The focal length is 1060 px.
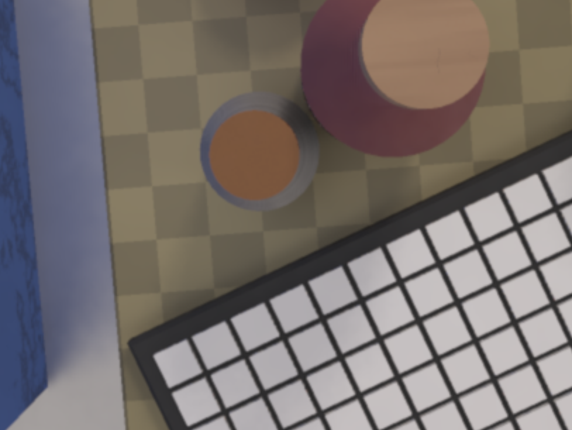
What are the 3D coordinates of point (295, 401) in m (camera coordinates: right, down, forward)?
(0.004, 0.082, 0.473)

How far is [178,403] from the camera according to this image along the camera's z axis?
47.4 cm

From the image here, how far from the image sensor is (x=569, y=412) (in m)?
0.471

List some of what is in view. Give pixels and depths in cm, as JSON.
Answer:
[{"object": "bottle", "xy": [399, 58], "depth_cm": 24.7}, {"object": "keyboard", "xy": [529, 305], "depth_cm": 46.7}]

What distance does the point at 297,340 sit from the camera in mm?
471

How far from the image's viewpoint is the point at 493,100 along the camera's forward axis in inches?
18.75

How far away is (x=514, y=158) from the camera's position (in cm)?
46.9

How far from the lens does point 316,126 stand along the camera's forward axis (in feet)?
1.571

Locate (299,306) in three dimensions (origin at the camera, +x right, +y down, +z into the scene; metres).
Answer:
(0.006, 0.040, 0.469)

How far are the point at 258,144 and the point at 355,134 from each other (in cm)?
3.8

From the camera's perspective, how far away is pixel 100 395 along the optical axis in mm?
1250

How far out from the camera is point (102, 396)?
1250 millimetres
